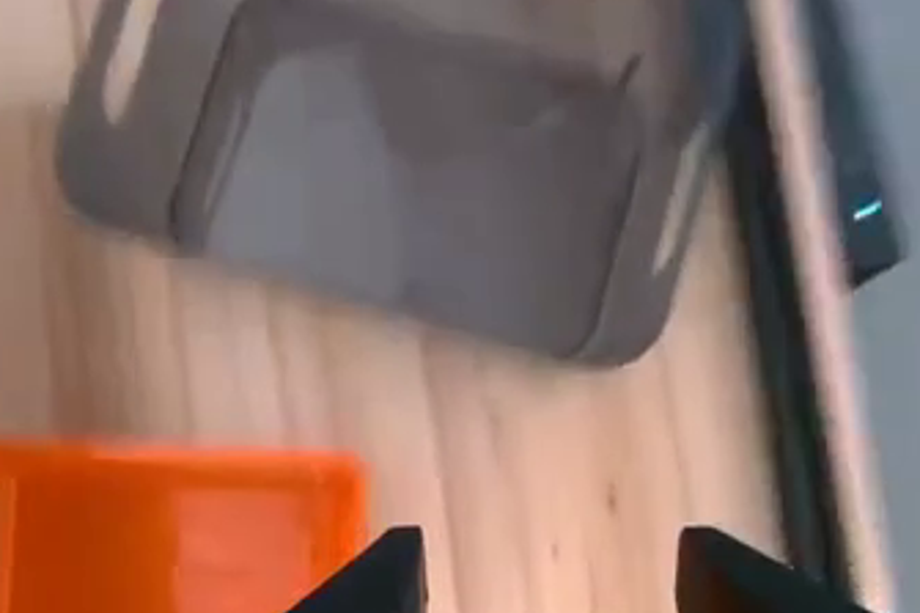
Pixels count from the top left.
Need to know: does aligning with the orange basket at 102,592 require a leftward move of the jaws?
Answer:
Yes.
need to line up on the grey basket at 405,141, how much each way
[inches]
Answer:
1.6 inches left / 1.1 inches up.
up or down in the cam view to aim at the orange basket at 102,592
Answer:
Down.
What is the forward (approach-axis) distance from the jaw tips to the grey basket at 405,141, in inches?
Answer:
11.5 inches.
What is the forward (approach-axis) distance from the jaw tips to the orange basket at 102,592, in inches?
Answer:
8.0 inches.
